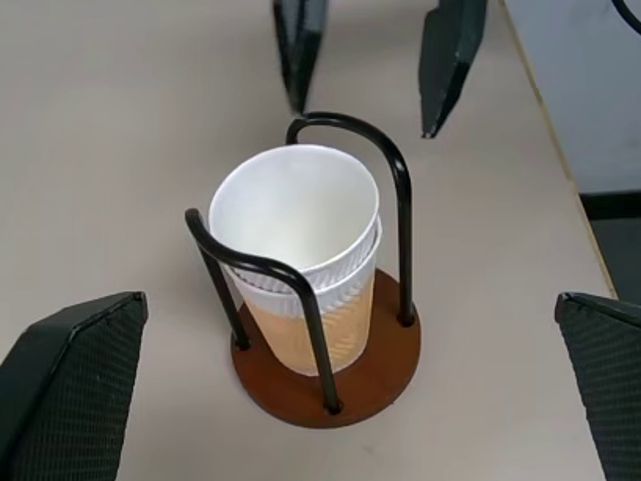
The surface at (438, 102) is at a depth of 0.240 m.
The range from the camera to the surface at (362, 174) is 0.265 m.
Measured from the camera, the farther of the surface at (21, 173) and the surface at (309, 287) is the surface at (21, 173).
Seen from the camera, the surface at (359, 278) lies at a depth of 0.260 m.
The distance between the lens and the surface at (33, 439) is 0.062 m.
